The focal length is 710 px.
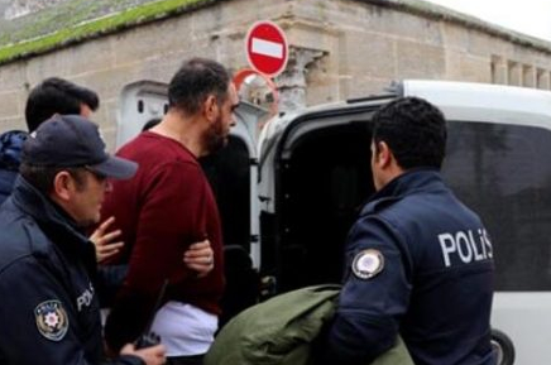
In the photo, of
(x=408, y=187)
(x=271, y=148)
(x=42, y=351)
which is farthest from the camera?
(x=271, y=148)

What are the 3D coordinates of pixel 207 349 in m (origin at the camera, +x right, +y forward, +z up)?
(-0.23, 2.44, -0.58)

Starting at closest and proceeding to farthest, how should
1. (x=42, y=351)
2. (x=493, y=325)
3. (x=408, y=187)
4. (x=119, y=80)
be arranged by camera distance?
(x=42, y=351)
(x=408, y=187)
(x=493, y=325)
(x=119, y=80)

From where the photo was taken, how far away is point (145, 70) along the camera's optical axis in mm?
8419

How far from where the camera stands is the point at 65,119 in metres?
1.99

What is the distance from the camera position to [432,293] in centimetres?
209

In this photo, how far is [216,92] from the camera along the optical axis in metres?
2.57

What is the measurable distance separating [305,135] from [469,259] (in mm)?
1757

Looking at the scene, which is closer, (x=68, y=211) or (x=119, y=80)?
(x=68, y=211)

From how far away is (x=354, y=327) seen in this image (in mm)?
1974

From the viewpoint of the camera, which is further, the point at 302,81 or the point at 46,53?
the point at 46,53

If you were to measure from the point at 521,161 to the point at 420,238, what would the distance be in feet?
2.90

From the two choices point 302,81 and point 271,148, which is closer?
point 271,148

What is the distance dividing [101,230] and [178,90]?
0.58m

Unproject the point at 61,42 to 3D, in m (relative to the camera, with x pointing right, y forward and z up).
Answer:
(-2.86, 9.43, 1.88)

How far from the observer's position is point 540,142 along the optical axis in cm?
275

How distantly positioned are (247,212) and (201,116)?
153 cm

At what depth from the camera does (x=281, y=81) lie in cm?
726

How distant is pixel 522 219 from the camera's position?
9.11ft

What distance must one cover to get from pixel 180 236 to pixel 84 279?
421 millimetres

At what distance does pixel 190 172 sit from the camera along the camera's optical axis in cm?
237

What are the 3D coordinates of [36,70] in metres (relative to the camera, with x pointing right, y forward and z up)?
(-3.42, 10.04, 1.61)

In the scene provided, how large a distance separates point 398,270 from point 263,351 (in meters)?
0.44
